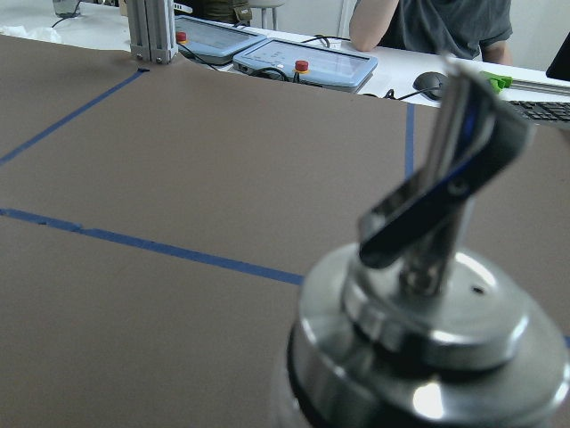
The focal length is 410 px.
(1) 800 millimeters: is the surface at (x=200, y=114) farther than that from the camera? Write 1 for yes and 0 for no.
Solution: 0
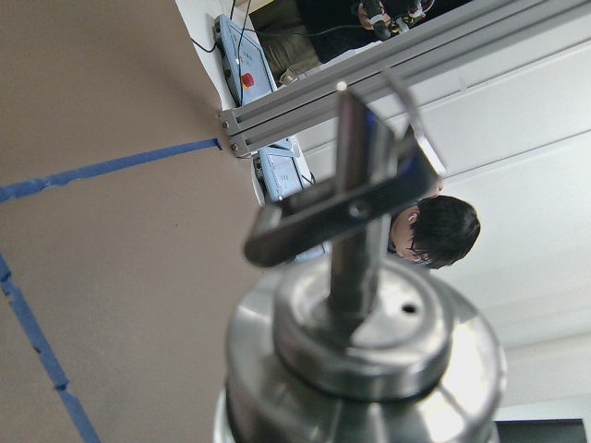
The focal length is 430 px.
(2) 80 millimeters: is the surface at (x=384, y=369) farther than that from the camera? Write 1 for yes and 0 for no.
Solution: 1
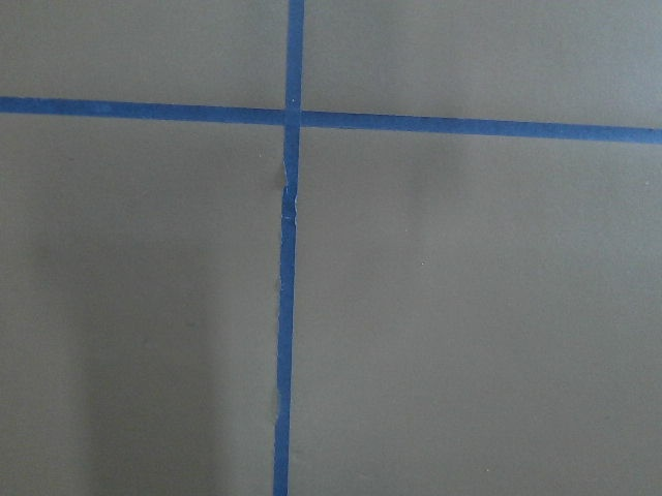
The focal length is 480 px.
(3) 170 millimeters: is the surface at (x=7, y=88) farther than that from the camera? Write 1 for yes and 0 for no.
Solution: 1
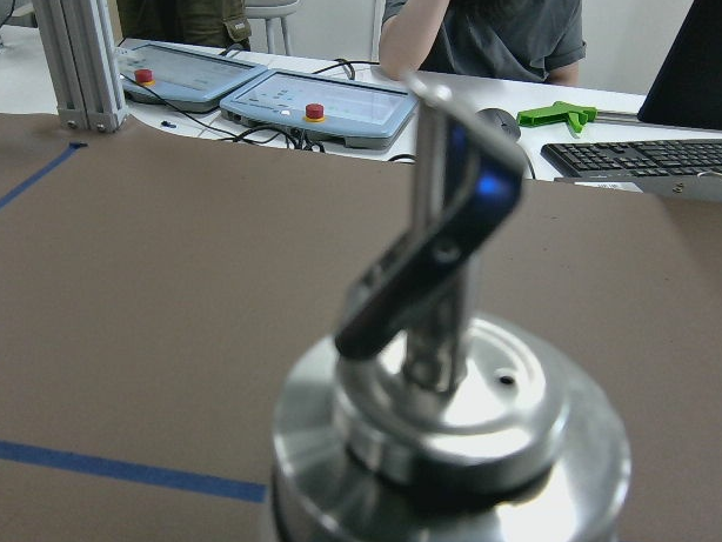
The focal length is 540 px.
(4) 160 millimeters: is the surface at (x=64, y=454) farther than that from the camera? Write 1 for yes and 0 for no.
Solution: 1
